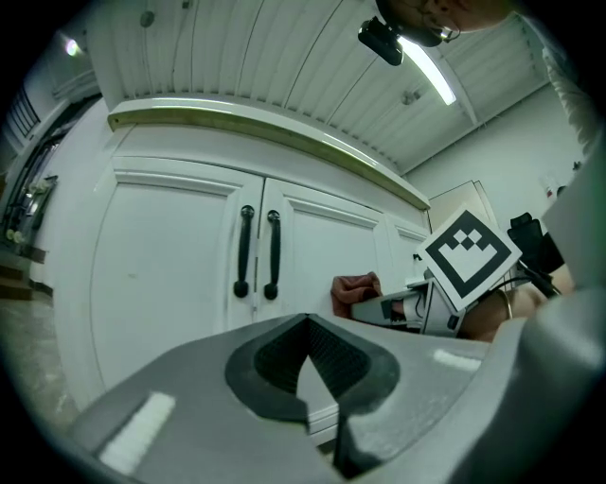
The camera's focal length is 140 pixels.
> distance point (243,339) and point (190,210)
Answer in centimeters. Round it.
19 centimeters
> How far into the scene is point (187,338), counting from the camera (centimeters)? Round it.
12 centimeters
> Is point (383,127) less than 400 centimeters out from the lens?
yes
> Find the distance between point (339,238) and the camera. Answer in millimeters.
258 millimeters
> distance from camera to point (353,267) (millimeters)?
253 millimeters
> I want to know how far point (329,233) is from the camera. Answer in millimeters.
251 millimeters
